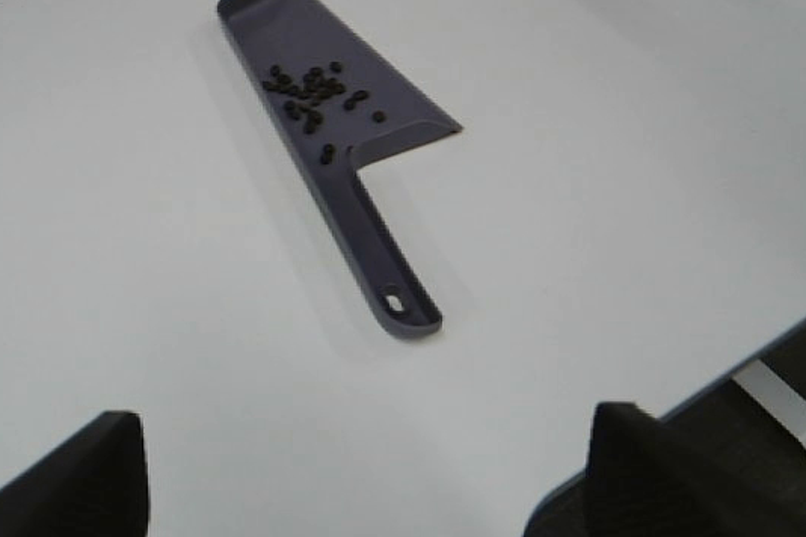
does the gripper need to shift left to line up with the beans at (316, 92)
yes
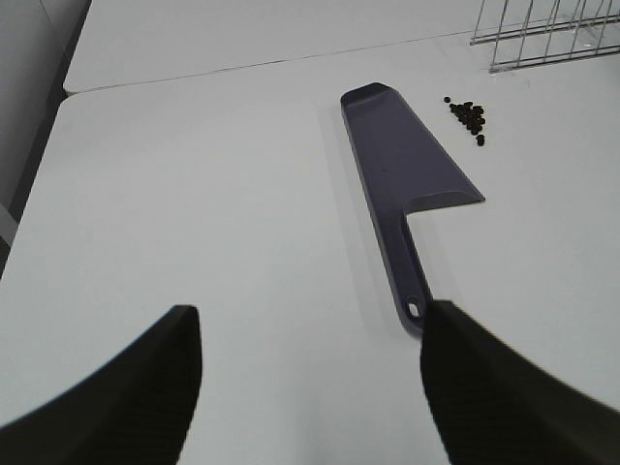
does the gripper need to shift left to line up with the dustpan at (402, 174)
no
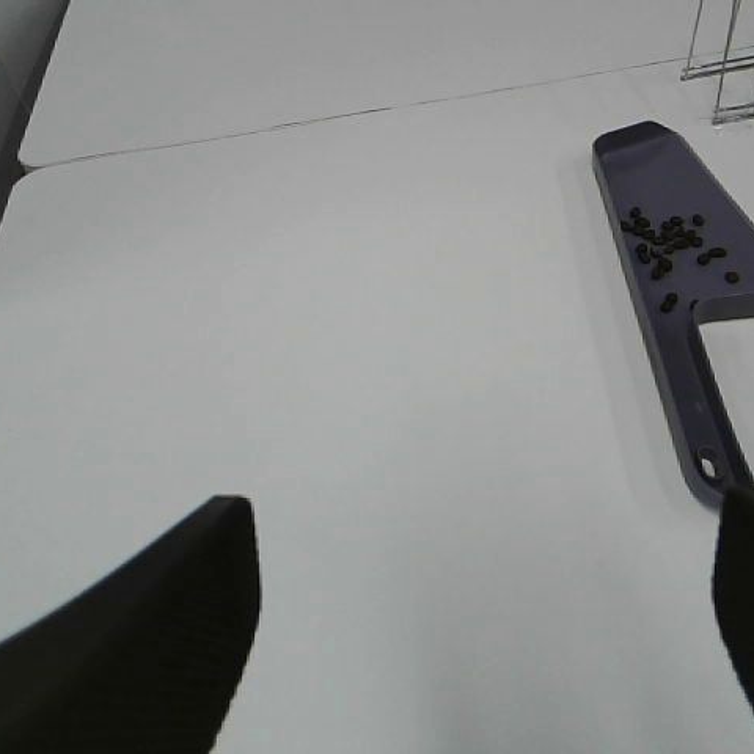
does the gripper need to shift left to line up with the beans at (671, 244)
no
